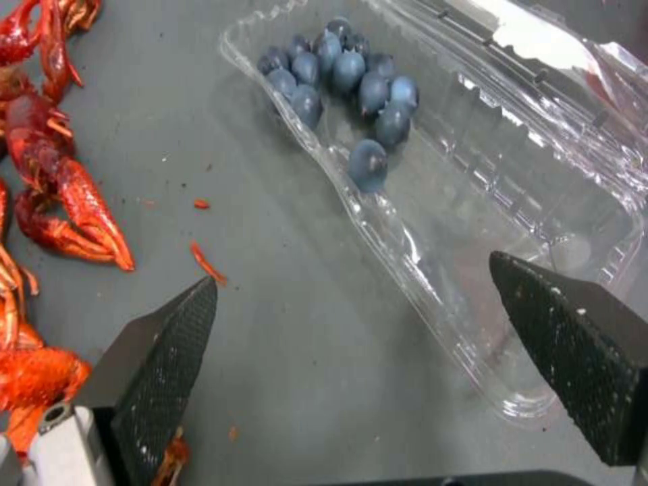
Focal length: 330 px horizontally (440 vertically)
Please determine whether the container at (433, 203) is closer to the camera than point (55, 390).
nope
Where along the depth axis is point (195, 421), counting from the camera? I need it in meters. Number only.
0.130
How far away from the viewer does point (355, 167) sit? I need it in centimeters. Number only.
17.4
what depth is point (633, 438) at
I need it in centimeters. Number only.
6.8
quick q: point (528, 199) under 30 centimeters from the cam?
yep
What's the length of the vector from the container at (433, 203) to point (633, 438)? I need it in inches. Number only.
4.5
